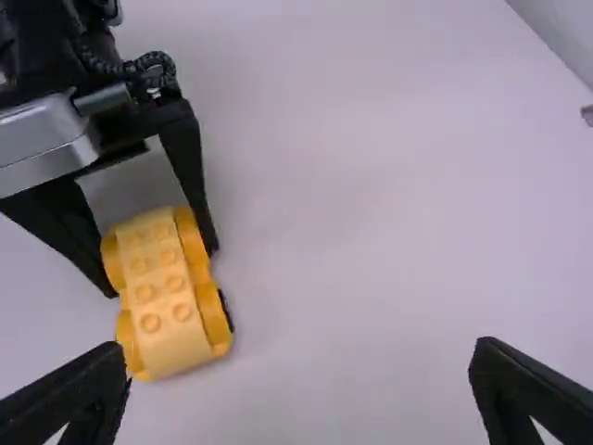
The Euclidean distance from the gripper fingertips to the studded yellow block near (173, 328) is one hundred eight millimetres.
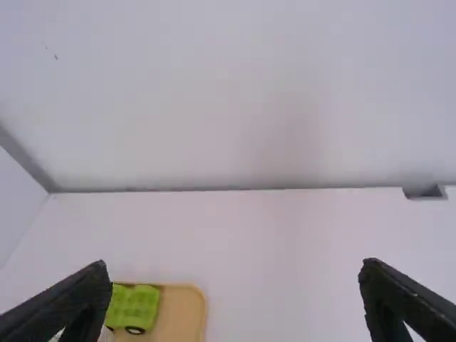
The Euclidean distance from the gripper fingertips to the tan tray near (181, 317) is three hundred fifty-four millimetres.
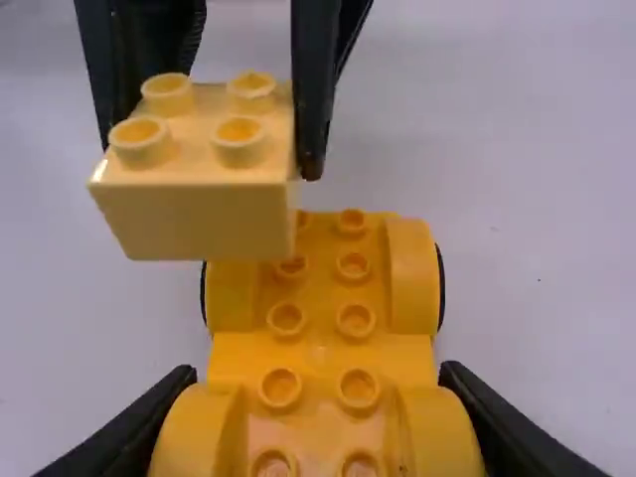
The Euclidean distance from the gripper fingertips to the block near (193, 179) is fifty-nine millimetres.
